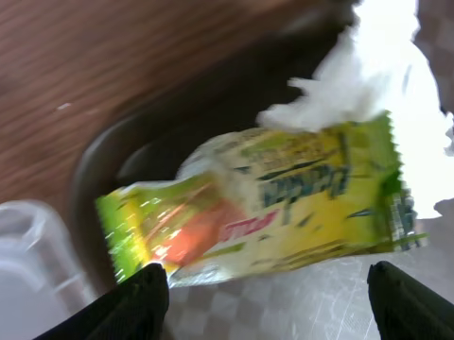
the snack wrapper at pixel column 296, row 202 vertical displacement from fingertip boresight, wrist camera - up: 1.9 cm
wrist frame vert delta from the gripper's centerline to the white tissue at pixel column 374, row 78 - up: 5.5 cm
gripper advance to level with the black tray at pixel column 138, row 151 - 5.9 cm
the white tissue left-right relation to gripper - right
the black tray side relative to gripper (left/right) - left
